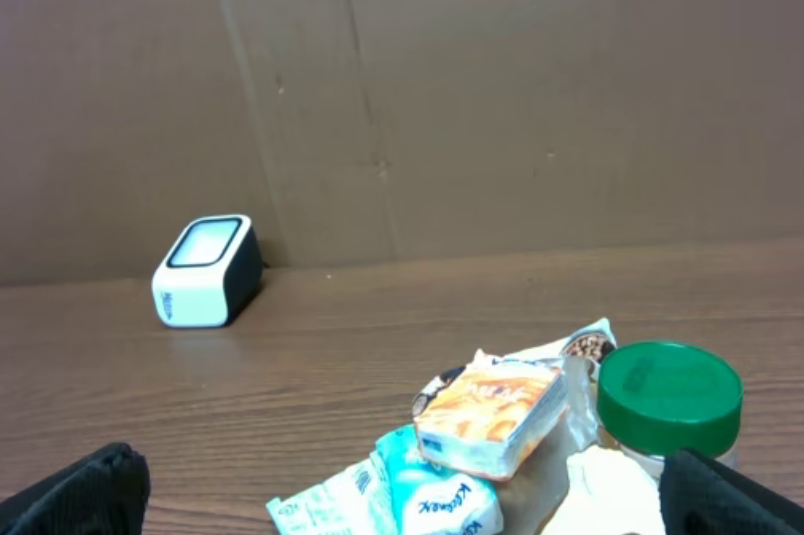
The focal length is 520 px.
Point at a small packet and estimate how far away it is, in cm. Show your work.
Location: (444, 507)
Edge pixels: (392, 501), (481, 479)
Size in pixels = √((481 - 392)² + (501 - 479)²) = 92 px
Actual size ≈ 4.4 cm
Depth = focal length · actual size / size in pixels = 520 · 4.4 / 92 = 24.9 cm
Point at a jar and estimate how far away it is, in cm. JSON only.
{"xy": [671, 390], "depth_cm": 24.5}
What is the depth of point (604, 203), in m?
0.575
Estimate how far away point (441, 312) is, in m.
0.513
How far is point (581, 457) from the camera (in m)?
0.248
